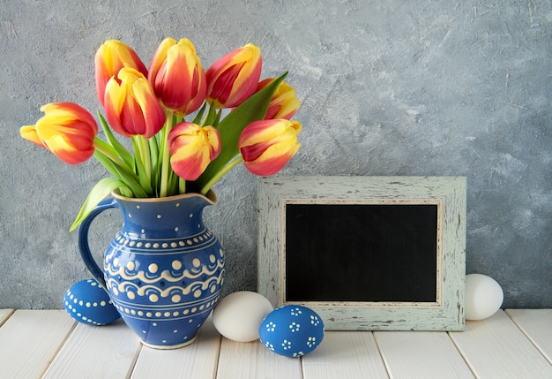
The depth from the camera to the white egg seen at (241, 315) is nine hundred forty-six millimetres.
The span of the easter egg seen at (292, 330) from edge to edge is forty-six millimetres.
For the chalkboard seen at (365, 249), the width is two hundred millimetres.
